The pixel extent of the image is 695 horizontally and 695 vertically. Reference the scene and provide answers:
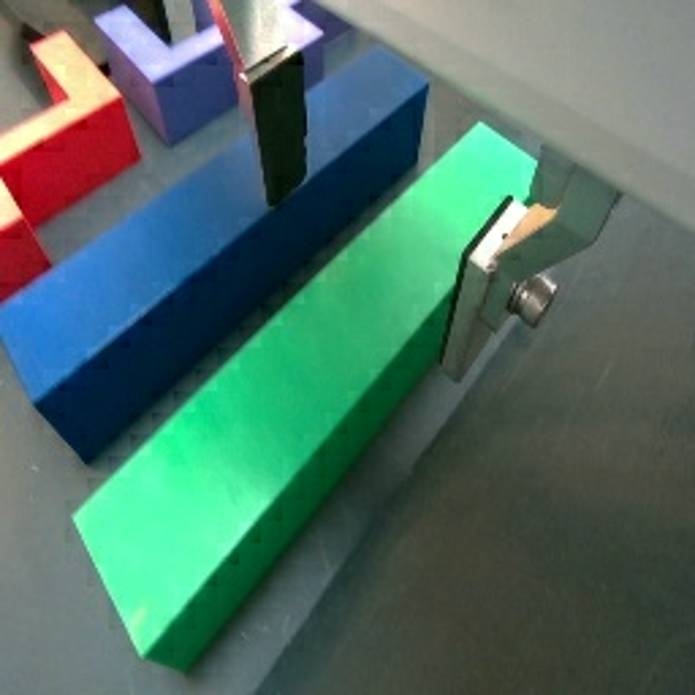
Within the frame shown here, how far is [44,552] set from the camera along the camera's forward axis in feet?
0.48

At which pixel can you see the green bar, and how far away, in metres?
[283, 449], 0.126 metres

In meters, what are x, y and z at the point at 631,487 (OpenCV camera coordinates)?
(0.067, 0.024, 0.096)

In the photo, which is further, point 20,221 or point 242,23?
point 20,221

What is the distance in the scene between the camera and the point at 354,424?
0.462 feet

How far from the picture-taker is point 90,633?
0.448ft

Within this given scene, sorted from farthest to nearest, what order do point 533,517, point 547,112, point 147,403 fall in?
point 147,403 → point 533,517 → point 547,112

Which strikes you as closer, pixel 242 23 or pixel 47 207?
pixel 242 23

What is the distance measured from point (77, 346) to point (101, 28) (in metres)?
0.18

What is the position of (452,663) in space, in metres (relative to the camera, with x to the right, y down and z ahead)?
(0.025, 0.053, 0.093)

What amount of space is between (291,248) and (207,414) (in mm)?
81

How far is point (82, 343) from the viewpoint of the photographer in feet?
0.46

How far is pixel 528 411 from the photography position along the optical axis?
0.14m

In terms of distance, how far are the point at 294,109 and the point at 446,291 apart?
0.248 ft

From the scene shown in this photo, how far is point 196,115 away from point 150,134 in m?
0.03

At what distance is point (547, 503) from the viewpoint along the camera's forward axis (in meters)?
0.11

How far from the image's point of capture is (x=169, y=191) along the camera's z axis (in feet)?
0.57

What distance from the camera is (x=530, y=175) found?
180mm
